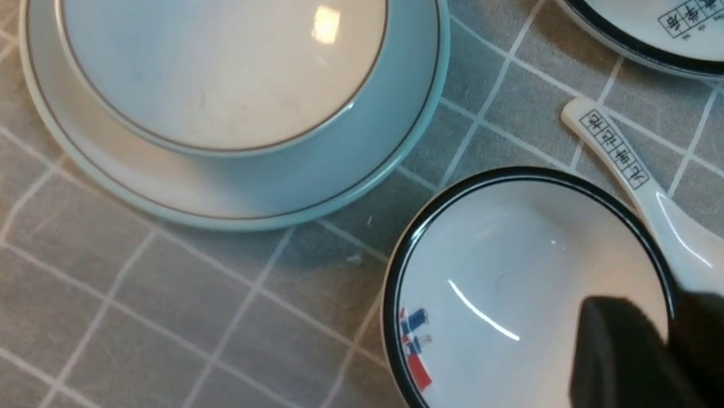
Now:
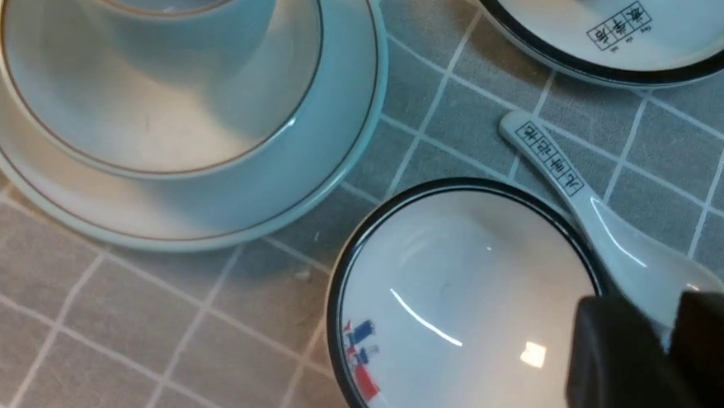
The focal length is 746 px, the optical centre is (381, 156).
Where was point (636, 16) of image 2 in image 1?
[709, 3]
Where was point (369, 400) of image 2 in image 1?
[422, 390]
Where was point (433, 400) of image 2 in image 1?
[487, 394]
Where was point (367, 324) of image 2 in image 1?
[420, 313]
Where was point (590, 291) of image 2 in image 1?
[655, 290]
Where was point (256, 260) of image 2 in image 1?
[307, 242]
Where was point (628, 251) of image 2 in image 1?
[693, 249]
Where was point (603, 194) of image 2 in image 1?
[668, 188]
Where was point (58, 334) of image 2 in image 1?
[109, 308]
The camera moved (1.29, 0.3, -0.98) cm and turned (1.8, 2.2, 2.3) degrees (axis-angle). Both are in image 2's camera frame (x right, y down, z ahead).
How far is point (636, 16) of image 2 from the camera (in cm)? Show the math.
Match in image 1: (709, 3)
Lens distortion: small
Without the rotation = (709, 3) rotated by (-1.8, -2.2, -2.3) degrees = (668, 17)
Shift in x = 668 − 636 = 32 px
Pixels from centre = 668 − 381 = 287 px
Depth = (focal length × move right − pixels from centre × move ahead) / shift = (746 × 1.29 − 287 × (-0.98)) / 32 = (962.34 − (-281.26)) / 32 = 1243.6 / 32 = 38.9 cm
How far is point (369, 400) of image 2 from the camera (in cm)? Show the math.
Match in image 1: (422, 390)
Lens distortion: small
Without the rotation = (422, 390) rotated by (-1.8, -2.2, -2.3) degrees = (404, 414)
Shift in x = 404 − 369 = 35 px
Pixels from centre = 404 − 381 = 23 px
Depth = (focal length × move right − pixels from centre × move ahead) / shift = (746 × 1.29 − 23 × (-0.98)) / 35 = (962.34 − (-22.54)) / 35 = 984.88 / 35 = 28.1 cm
